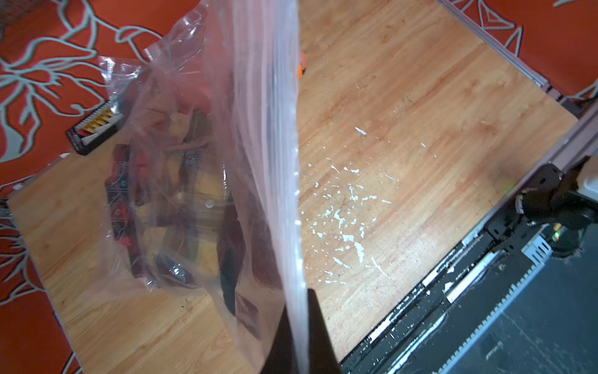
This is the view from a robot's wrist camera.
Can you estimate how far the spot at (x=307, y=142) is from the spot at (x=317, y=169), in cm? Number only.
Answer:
6.4
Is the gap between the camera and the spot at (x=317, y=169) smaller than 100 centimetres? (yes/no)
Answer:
Yes.
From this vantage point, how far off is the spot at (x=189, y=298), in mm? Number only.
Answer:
424
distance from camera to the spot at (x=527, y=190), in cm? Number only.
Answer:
43.0
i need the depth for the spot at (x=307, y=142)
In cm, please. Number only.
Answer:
47.9
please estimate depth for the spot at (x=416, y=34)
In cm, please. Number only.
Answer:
52.3
